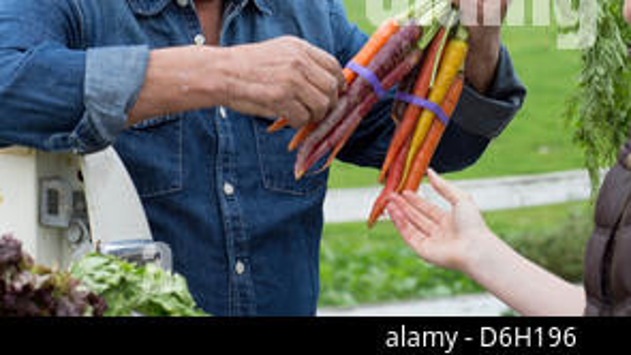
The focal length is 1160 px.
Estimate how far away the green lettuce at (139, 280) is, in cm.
227.7
